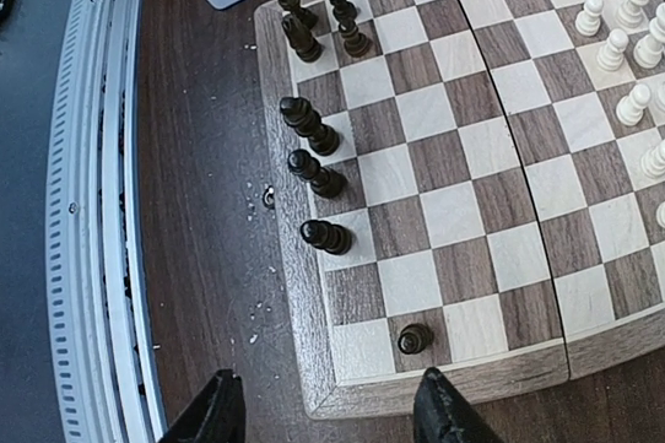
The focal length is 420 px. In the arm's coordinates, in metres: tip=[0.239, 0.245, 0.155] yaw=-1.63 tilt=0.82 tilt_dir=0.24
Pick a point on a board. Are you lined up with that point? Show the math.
Board: pixel (449, 157)
Where the gripper would land if lowered vertically: (397, 349)
Error right in the image: about 0.035 m
Error up in the image: about 0.100 m
Image right, in the arm's axes = (cos(yaw), sin(yaw)) = (cos(-1.63), sin(-1.63)) = (-0.059, -0.998)
Image up, in the arm's axes = (-sin(yaw), cos(yaw)) = (0.998, -0.059)
Move = error right * image right + error up * image up = 0.035 * (-0.059, -0.998) + 0.100 * (0.998, -0.059) = (0.098, -0.041) m
Target = tip + move = (0.239, 0.245) + (0.098, -0.041) = (0.337, 0.204) m
Distance to move = sqrt(0.098^2 + (-0.041)^2) = 0.106 m
Lined up (within 0.02 m)? 0.106 >= 0.02, so no
